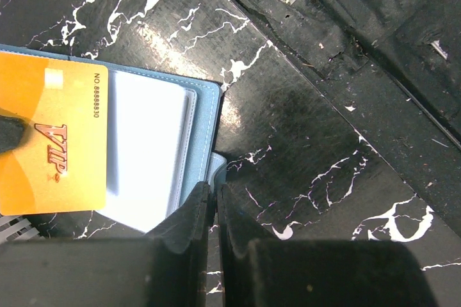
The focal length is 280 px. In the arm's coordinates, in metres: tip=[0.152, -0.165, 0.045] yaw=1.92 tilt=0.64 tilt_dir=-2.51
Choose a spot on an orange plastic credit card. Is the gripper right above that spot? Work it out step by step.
Orange plastic credit card: pixel (49, 92)
Spot straight below the gripper: (221, 174)
Gap right in the picture ≈ -0.088 m
Gap up in the picture ≈ 0.050 m
Picture right, in the arm's axes = (cos(yaw), sin(yaw)) = (cos(1.92), sin(1.92)) = (-0.342, 0.940)
Picture up, in the arm's axes = (-sin(yaw), cos(yaw)) = (-0.940, -0.342)
Move = gap right · picture right + gap up · picture up = -0.088 · (-0.342, 0.940) + 0.050 · (-0.940, -0.342) = (-0.017, -0.100) m
New position = tip + move = (0.152, -0.165) + (-0.017, -0.100) = (0.135, -0.265) m
Distance to move = √((-0.017)² + (-0.100)²) = 0.101 m
Lined up (within 0.02 m)? 0.101 ≥ 0.02, so no
